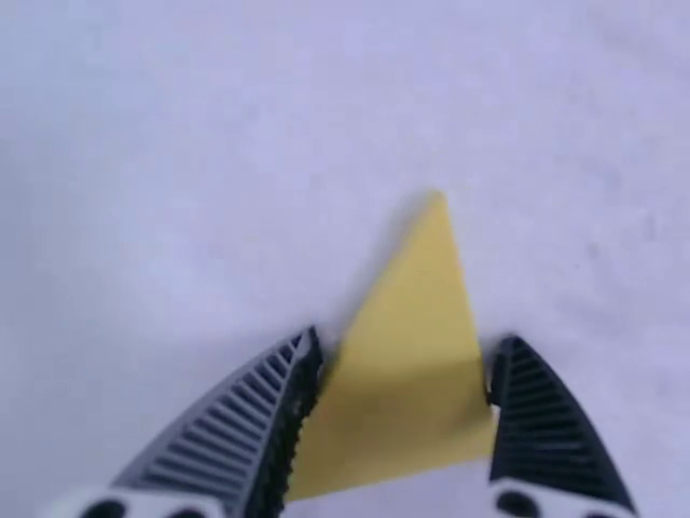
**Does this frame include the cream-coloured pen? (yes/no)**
No

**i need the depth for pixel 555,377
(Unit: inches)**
4.0

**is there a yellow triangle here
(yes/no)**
Yes

